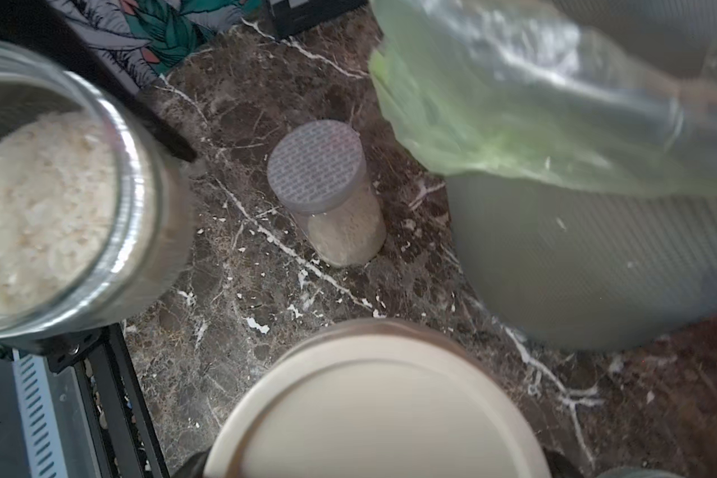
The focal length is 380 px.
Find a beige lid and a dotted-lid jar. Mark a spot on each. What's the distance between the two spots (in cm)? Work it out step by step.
Beige lid: pixel (373, 456), depth ≈ 8.2 cm
Dotted-lid jar: pixel (323, 181), depth ≈ 30.6 cm
Offset in the image plane ≈ 10.4 cm
Depth offset = 30.6 − 8.2 = 22.4 cm
Total distance = √(offset in the image plane² + depth offset²) = √(10.4² + 22.4²) = 24.7 cm
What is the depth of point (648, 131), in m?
0.08
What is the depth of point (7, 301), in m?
0.12
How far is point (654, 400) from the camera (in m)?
0.30
